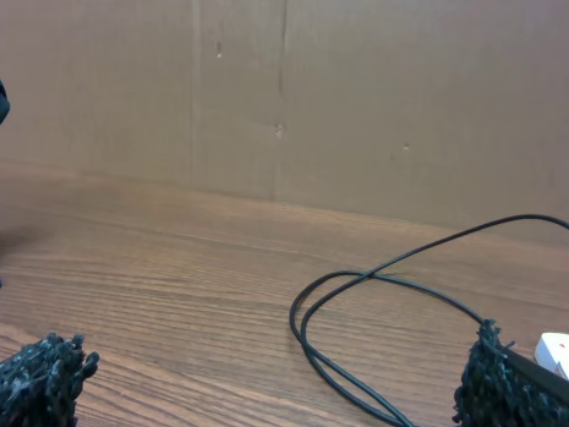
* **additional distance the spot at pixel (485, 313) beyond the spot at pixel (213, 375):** 96 millimeters
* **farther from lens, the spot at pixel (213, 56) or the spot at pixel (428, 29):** the spot at pixel (213, 56)
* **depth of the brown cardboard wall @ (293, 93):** 593 millimeters
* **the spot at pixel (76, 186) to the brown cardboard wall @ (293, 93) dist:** 400 millimeters
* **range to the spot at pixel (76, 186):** 670 millimeters
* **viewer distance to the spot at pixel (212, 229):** 559 millimeters
